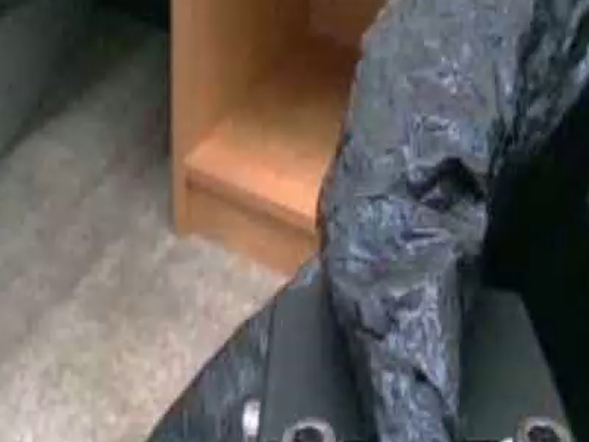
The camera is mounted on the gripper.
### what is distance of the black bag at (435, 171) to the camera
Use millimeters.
106 millimetres.

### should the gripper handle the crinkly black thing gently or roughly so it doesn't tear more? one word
gently

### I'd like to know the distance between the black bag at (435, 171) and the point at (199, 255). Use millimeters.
627 millimetres.

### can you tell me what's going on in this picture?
a crinkly black plastic-looking thing is right in front of the gripper, with a light wooden shelf unit and a greyish floor behind it.

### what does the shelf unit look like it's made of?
wood or wood laminate

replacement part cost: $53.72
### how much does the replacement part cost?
$53.72

